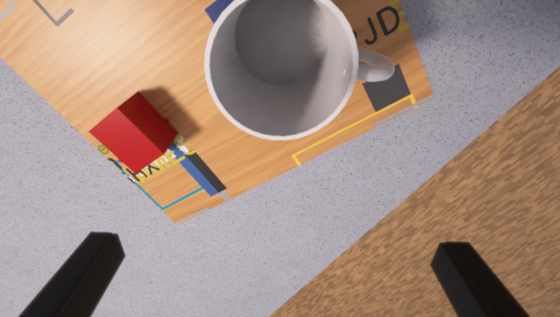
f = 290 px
1. If I'm looking through this camera, how far away is the block at (135, 133), in millimeters? Leave out the unit.
265
2. Need depth of the mug at (285, 61) from the camera. (Unit: millimeters) Leave out the unit.
274
3. Please report the distance between the lens and the point at (183, 148). (Unit: millimeters) Leave out the unit.
327
